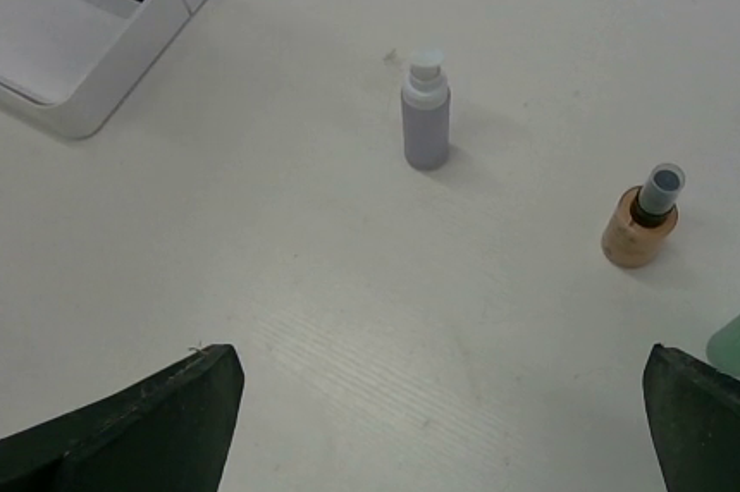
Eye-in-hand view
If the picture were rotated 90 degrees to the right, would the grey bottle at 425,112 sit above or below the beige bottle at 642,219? above
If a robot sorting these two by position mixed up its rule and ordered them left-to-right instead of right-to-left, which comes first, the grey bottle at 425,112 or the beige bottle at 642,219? the grey bottle
